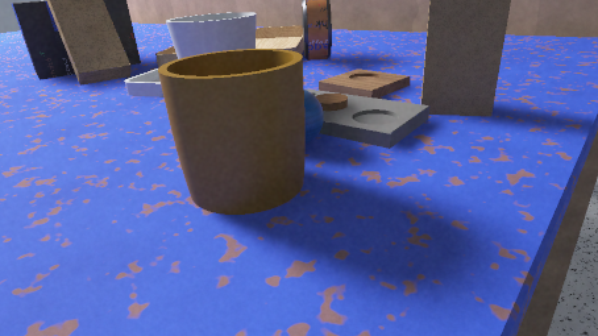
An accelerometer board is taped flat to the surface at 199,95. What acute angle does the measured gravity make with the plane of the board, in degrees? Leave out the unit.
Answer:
0
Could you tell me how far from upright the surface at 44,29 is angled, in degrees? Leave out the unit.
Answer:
0
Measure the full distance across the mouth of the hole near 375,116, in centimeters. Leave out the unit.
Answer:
3
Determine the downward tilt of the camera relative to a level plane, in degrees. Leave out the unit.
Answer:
26
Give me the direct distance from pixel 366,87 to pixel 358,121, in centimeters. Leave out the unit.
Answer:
9
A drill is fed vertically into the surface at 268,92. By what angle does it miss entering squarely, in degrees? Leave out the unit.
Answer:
90
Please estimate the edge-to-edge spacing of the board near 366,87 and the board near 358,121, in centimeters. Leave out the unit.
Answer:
2
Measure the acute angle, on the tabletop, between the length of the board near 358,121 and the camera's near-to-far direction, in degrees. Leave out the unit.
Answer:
51
